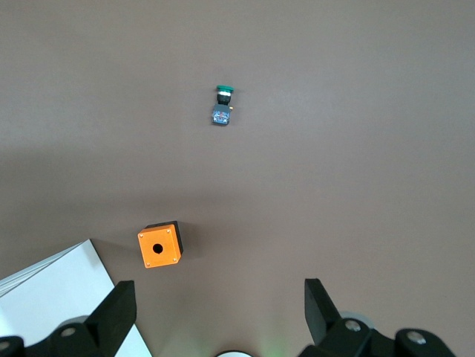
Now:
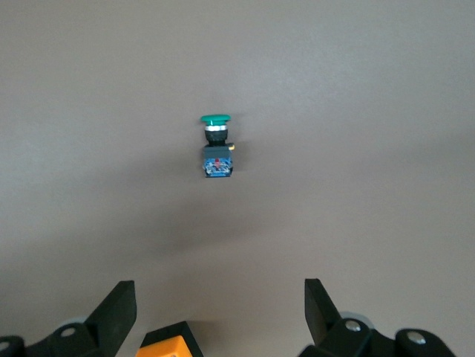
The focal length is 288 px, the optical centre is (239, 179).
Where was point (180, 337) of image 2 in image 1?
[172, 225]
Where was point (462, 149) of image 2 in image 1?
[367, 139]
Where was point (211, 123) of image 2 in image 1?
[221, 90]
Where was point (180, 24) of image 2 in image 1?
[216, 30]
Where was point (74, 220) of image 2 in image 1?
[120, 136]
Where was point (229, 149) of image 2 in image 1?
[230, 108]
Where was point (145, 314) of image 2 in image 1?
[150, 211]
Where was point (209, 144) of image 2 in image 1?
[218, 102]
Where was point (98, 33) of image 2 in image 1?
[166, 24]
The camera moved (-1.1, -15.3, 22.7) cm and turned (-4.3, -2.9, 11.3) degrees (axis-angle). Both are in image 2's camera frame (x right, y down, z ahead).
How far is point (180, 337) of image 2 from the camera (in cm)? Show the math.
Same point in image 1: (172, 225)
Lens distortion: small
Without the rotation = (172, 225) rotated by (4.3, 2.9, -11.3) degrees = (196, 213)
Shift in y = 213 - 337 = -124 px
Pixels from centre = 213 - 179 = 34 px
Depth = (focal length * move down - pixels from centre * move ahead) / shift = (288 * (-15.3) - 34 * 22.7) / (-124) = (-4406.4 - 771.8) / (-124) = -5178.2 / (-124) = 41.8 cm
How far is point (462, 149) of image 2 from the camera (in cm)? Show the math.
Same point in image 1: (367, 139)
Lens distortion: small
Without the rotation = (367, 139) rotated by (4.3, 2.9, -11.3) degrees = (374, 89)
Shift in x = 374 - 462 = -88 px
Pixels from centre = 374 - 239 = 135 px
Depth = (focal length * move right - pixels from centre * move ahead) / shift = (288 * (-1.1) - 135 * 22.7) / (-88) = (-316.8 - 3064.5) / (-88) = -3381.3 / (-88) = 38.4 cm
